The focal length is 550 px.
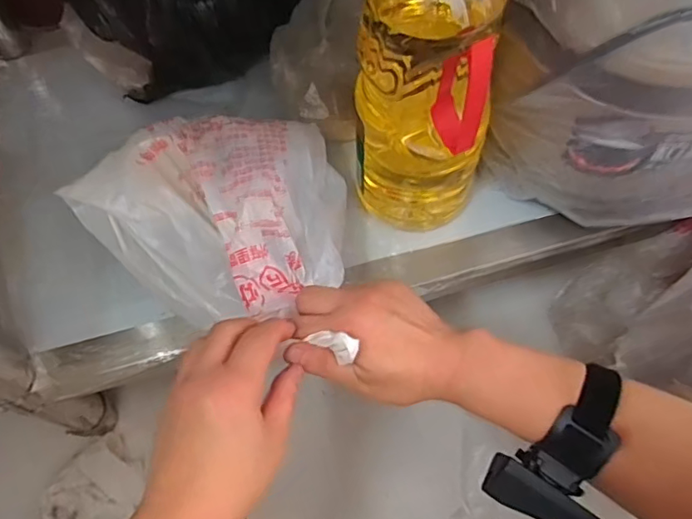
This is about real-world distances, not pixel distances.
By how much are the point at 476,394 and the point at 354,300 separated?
4.01 inches

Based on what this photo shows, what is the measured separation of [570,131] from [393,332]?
19.8cm

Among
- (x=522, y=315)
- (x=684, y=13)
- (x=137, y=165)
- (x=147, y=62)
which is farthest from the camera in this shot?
(x=522, y=315)

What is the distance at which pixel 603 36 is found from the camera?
1.098 ft

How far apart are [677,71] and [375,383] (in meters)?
0.273

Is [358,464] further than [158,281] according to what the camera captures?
Yes

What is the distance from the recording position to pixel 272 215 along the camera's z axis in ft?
1.346

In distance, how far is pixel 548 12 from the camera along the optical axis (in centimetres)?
35.6

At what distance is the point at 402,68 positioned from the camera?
0.364 metres

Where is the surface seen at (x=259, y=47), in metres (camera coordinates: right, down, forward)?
(-0.090, -0.219, 0.569)

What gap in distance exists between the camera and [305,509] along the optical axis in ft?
1.918

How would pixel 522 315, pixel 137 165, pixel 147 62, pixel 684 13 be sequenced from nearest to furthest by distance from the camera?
pixel 684 13, pixel 137 165, pixel 147 62, pixel 522 315

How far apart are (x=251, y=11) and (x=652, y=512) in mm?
529

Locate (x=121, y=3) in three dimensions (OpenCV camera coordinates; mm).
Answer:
(-209, -237, 510)

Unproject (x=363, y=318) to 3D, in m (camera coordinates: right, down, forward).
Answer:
(0.011, 0.039, 0.370)

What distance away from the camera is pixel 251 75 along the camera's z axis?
629 millimetres

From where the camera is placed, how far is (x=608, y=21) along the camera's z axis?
33.2 centimetres

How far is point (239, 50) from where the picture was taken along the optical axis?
1.837 feet

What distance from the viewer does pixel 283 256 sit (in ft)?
1.374

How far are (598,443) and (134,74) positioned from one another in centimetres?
53.1

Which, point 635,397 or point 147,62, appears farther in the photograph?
point 147,62

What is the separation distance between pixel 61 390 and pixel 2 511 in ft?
0.879
